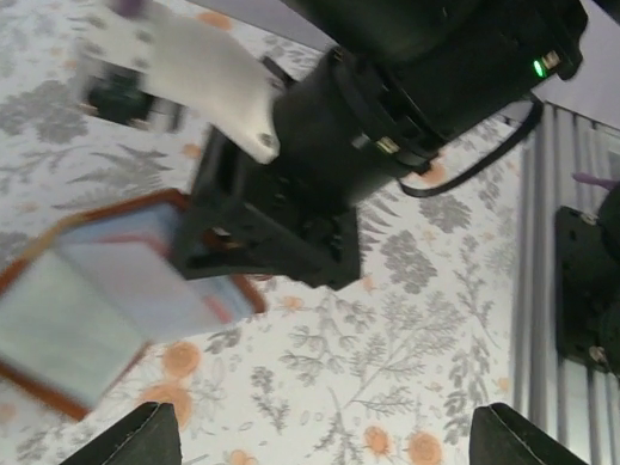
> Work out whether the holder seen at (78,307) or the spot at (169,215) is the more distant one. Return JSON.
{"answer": "holder seen at (78,307)"}
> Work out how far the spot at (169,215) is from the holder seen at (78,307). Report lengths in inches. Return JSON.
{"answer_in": 3.5}
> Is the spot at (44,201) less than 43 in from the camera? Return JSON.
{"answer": true}
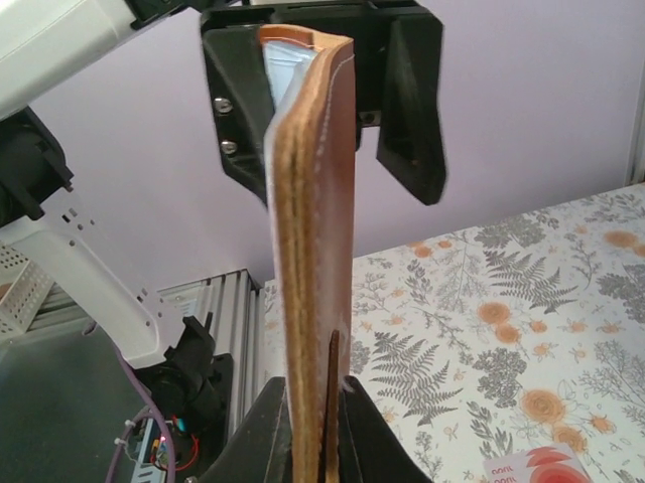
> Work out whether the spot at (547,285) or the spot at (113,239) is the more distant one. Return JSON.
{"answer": "spot at (113,239)"}
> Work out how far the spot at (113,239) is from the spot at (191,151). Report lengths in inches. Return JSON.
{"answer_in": 8.9}
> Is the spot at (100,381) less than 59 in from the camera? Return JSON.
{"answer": true}
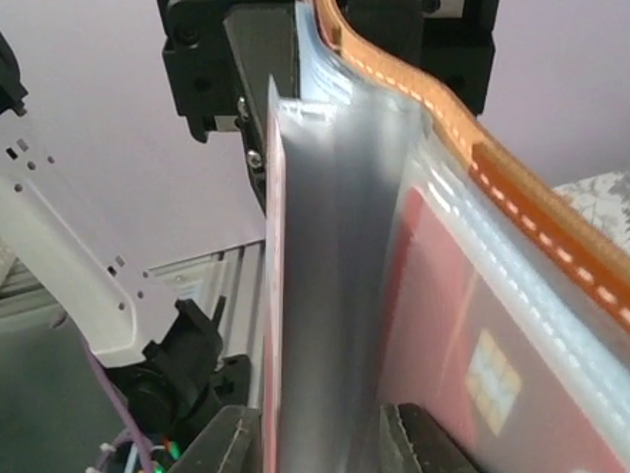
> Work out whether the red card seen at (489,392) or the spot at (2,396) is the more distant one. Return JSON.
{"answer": "spot at (2,396)"}
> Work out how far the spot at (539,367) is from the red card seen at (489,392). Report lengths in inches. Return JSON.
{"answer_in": 0.5}
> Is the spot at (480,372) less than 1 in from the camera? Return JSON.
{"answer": false}
